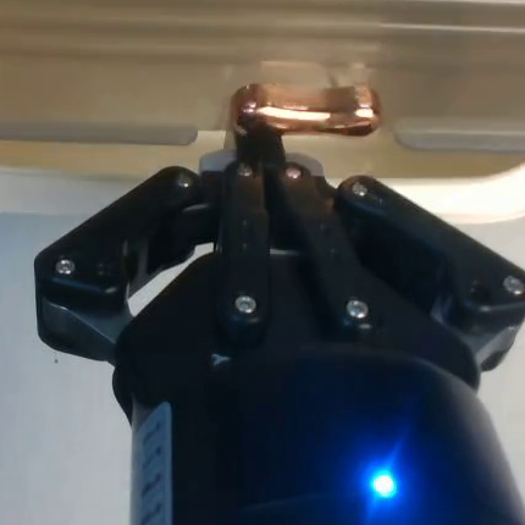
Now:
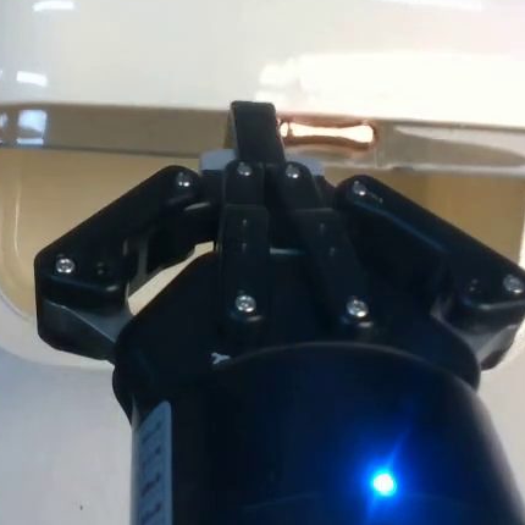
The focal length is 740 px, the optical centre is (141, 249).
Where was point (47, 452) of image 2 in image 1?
[14, 303]
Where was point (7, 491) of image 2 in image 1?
out of view
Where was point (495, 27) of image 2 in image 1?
out of view
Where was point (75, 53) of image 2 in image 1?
out of view
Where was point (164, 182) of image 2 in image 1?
on the gripper
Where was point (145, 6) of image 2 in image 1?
out of view
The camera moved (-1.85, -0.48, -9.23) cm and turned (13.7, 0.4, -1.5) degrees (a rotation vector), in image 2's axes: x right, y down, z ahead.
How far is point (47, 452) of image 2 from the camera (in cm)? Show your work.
Same point in image 1: (14, 303)
Lens distortion: small
Corrected for the turn = (14, 303) rotated by (-13.7, -0.4, 1.5) degrees = (-1, 484)
Shift in x = -1 - 47 = -48 px
Pixels from centre = -1 - 141 = -142 px
Depth = (focal length * move right - pixels from centre * move ahead) / shift = (740 * (-1.85) - (-142) * (-9.23)) / (-48) = (-1369 - 1310.66) / (-48) = -2679.66 / (-48) = 55.8 cm
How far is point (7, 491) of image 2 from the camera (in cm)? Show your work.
Same point in image 1: out of view, so can't triangulate
Estimated depth: about 55.5 cm
